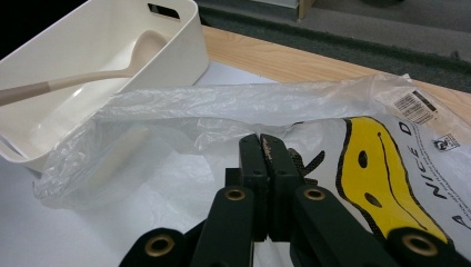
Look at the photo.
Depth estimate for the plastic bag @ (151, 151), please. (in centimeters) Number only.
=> 31.2
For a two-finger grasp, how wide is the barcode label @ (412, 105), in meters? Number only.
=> 0.036
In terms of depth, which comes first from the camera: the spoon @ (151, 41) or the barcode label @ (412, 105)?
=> barcode label
